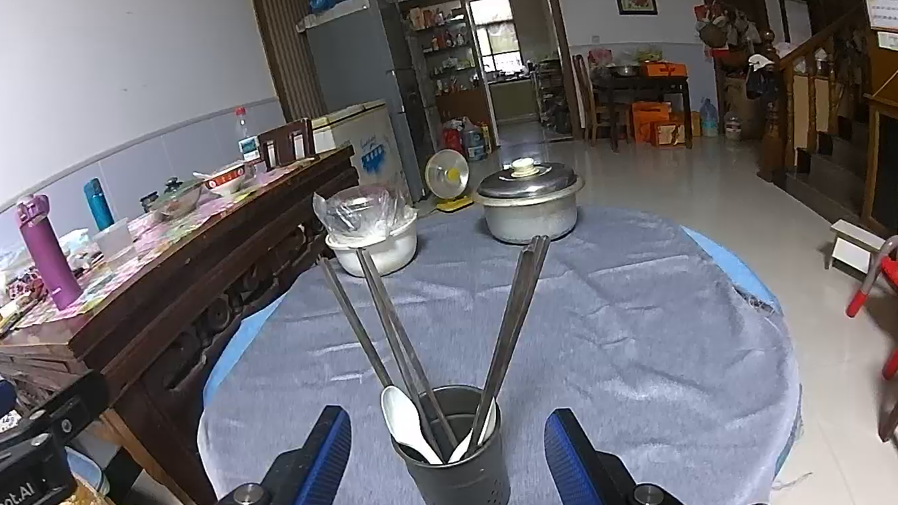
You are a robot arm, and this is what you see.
[INFO] lens-to-grey-blue cloth distance: 39 centimetres
[INFO] lens-to-metal pot at (528, 200) distance: 69 centimetres
[INFO] lens-to-white spoon at (401, 414) distance: 29 centimetres
[INFO] true width of the metal pot at (528, 200): 19 centimetres
